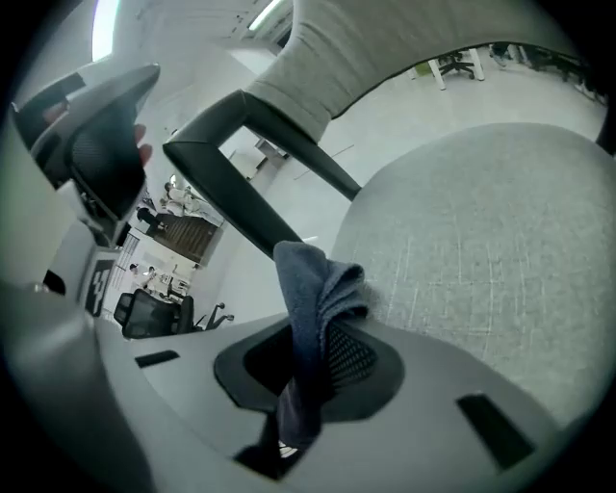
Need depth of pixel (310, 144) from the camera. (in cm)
17.2
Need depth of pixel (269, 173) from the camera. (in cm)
294.5
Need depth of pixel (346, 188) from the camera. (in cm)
22.7
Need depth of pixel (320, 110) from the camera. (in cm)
15.9
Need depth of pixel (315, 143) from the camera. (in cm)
17.6
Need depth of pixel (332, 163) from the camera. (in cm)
20.0
